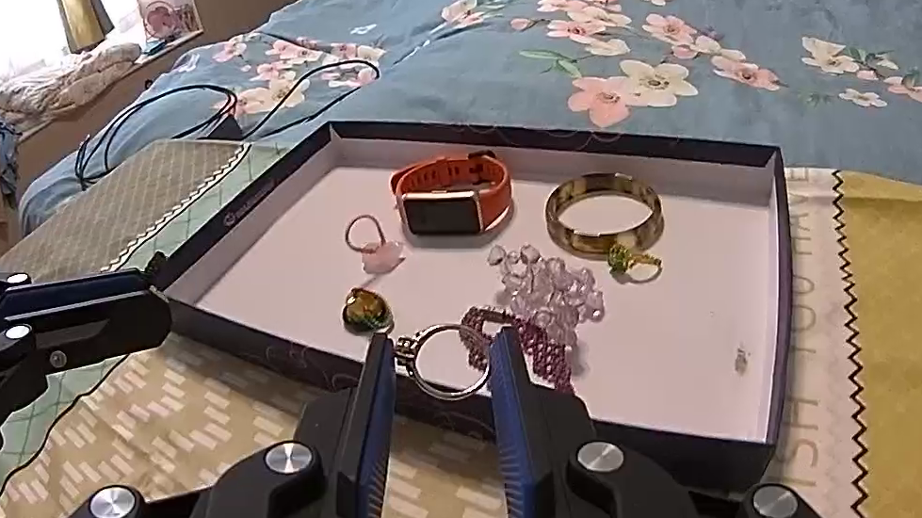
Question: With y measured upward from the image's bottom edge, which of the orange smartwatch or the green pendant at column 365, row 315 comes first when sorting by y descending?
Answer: the orange smartwatch

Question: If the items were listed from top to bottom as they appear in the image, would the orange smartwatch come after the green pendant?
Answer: no

